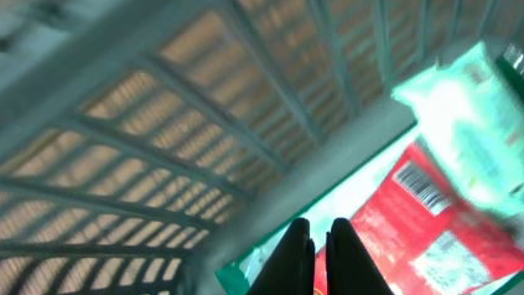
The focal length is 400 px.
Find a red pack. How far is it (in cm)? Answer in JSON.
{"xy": [442, 252], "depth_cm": 27.9}
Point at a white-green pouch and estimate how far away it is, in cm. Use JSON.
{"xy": [501, 159], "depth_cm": 28.8}
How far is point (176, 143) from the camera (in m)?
0.203
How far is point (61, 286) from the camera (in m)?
0.219
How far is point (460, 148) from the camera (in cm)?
29.8
